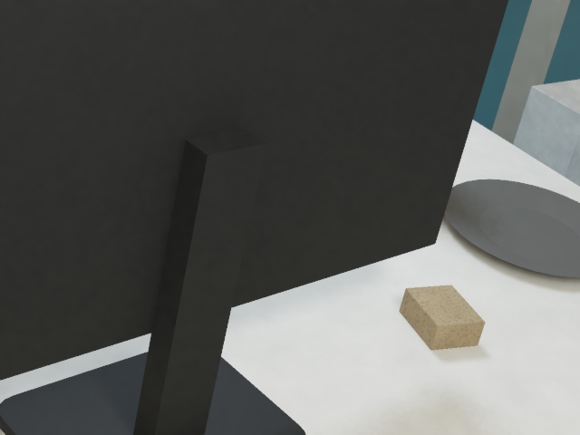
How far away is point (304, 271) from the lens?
1.037 meters

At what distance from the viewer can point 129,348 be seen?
110.5cm

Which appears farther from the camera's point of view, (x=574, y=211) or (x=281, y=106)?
(x=574, y=211)

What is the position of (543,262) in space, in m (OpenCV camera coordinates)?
(0.291, 0.051, 1.399)

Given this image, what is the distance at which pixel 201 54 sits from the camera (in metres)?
0.830

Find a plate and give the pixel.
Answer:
(519, 224)

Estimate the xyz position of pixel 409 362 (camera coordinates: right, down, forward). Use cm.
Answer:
(11.5, 13.9, 117.7)

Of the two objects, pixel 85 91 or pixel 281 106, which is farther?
pixel 281 106

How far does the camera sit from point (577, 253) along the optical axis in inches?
56.66

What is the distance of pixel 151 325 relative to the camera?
0.936 m

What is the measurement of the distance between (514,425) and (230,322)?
0.284 meters

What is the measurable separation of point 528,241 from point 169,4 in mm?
763

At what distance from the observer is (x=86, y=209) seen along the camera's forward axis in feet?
2.719

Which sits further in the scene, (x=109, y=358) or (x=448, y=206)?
(x=448, y=206)

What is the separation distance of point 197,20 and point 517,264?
65.9cm

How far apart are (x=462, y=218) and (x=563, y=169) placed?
172.4 cm

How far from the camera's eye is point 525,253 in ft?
4.634

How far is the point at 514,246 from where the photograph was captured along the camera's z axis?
56.01 inches
